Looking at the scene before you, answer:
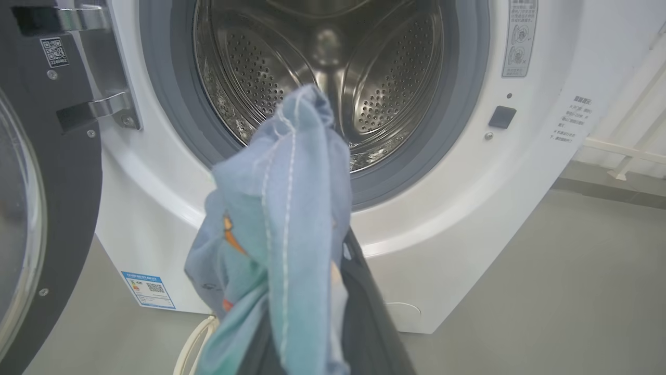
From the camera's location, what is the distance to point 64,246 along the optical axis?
223mm

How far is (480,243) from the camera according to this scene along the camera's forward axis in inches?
13.82

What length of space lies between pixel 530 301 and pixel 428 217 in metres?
0.50

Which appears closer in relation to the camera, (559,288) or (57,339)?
(57,339)

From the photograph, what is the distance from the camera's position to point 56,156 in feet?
0.65

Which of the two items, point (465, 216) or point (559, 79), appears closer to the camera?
point (559, 79)

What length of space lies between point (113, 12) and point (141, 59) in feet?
0.13

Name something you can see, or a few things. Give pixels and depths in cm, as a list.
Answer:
- door [46, 183]: 19.5 cm

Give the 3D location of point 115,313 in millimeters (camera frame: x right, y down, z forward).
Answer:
(-419, 254, 479)

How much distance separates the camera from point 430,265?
37.8 centimetres

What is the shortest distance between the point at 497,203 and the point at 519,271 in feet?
1.71

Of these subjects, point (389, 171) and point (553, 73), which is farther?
point (389, 171)

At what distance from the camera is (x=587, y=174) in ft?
3.78

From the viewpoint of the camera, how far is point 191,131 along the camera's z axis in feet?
0.91

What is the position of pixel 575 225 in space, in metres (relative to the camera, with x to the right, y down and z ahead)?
(0.874, 0.154, 0.885)

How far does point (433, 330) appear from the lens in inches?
19.46

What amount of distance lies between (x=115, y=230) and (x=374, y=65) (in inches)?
21.75

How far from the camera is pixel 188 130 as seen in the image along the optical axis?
10.92 inches
